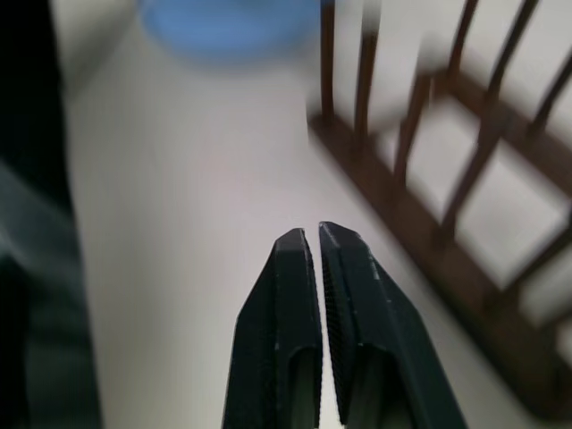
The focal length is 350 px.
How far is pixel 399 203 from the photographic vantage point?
7.89 inches

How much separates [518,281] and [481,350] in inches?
1.64

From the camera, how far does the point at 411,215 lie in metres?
0.194

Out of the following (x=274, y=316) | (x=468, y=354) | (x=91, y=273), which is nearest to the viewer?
(x=274, y=316)

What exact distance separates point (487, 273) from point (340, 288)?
0.136m

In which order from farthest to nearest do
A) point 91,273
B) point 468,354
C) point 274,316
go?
point 91,273 → point 468,354 → point 274,316

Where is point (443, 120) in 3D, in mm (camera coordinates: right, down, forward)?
(120, -69, 257)

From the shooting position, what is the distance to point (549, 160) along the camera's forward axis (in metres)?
0.208

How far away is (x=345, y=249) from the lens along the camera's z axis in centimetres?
7.9

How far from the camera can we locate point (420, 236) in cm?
18.6

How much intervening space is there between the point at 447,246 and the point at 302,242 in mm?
126

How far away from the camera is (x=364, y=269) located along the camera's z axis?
74 mm

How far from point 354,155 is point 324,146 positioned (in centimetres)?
2.6

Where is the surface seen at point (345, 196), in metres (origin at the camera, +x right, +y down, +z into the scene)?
(0.042, -0.012, 0.227)

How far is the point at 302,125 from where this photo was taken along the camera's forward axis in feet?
0.873

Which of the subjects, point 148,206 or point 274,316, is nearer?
point 274,316

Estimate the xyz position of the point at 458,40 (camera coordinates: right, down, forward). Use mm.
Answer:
(128, -125, 251)

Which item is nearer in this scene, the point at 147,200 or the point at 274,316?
the point at 274,316

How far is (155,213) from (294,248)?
0.179 m

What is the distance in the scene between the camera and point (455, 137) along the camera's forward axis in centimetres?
24.6

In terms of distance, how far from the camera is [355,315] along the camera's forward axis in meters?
0.064

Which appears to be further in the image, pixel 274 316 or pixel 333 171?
pixel 333 171
